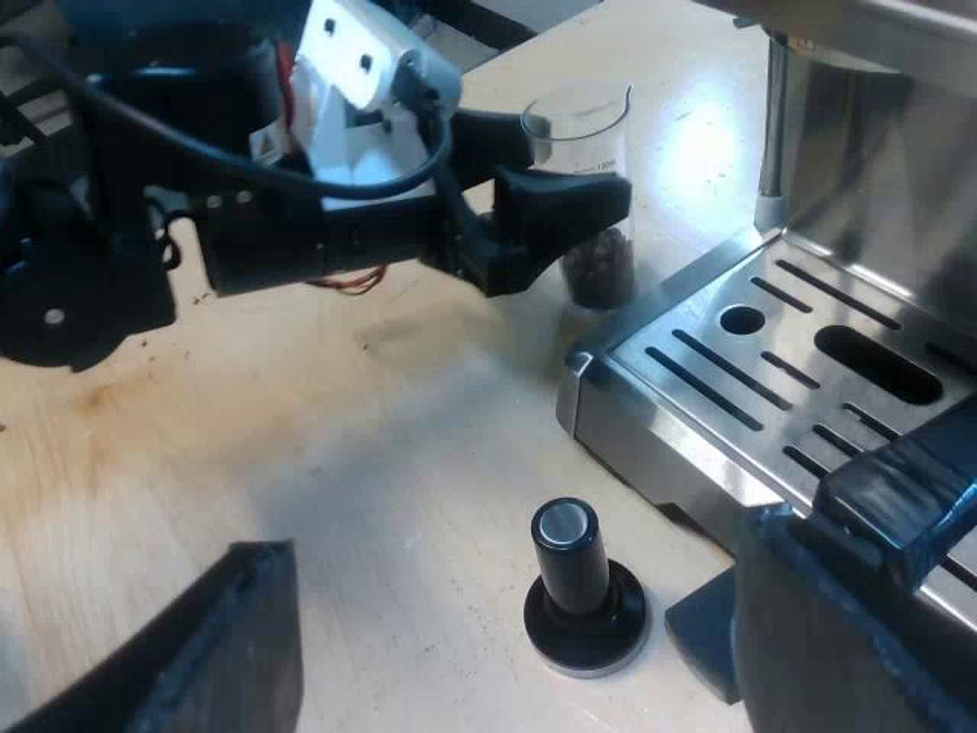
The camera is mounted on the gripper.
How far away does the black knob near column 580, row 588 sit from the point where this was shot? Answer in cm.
34.9 cm

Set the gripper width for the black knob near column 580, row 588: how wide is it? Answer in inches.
1.8 in

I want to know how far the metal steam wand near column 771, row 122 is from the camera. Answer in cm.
38.8 cm

